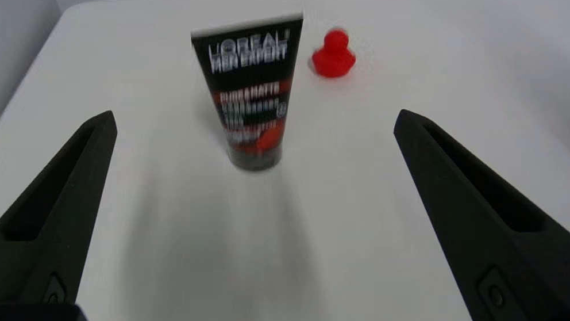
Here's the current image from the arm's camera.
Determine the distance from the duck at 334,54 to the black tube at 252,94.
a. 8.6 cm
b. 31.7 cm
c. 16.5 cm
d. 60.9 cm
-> c.
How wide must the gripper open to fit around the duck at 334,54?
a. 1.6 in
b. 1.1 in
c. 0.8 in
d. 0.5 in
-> a.
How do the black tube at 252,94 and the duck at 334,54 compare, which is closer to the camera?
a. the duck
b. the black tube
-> b.
